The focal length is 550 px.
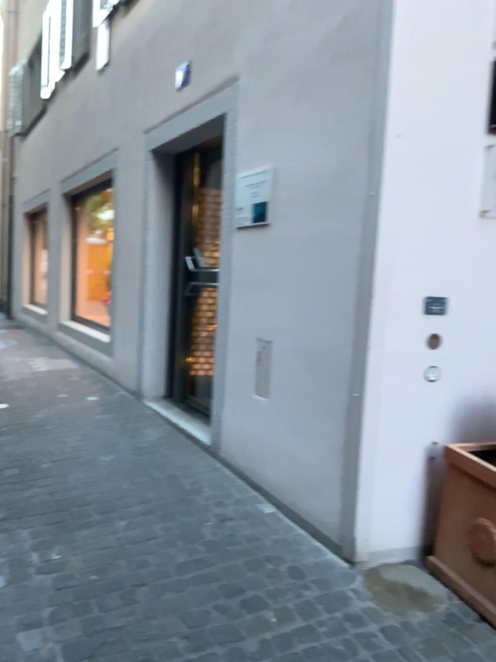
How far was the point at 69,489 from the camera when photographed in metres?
2.92

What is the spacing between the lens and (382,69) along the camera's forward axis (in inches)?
87.1

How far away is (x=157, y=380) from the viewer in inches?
187

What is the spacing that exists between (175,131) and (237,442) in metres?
2.37

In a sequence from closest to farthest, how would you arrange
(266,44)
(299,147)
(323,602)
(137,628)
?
(137,628) → (323,602) → (299,147) → (266,44)

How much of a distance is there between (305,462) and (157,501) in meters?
0.79

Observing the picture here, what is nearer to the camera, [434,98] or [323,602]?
[323,602]

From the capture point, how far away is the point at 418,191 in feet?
7.38

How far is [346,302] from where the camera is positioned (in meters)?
2.42

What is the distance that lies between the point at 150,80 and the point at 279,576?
401cm

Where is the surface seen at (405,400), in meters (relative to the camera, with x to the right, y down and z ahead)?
(0.67, 0.32, 2.33)

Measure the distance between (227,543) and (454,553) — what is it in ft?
3.13

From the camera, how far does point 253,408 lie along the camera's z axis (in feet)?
10.2

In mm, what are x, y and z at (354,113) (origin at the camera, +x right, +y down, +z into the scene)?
(457, -896, 2371)

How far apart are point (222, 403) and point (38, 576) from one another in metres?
1.48

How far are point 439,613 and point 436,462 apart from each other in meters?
0.60

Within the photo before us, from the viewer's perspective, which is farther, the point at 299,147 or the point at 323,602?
the point at 299,147

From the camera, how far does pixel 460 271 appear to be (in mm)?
2363

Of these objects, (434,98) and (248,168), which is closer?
(434,98)

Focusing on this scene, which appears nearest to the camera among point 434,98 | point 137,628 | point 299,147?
point 137,628

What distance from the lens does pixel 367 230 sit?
7.54 feet

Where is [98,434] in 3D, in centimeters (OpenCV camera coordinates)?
(-102, 76, 380)

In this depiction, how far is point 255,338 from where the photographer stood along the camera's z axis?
10.2 feet
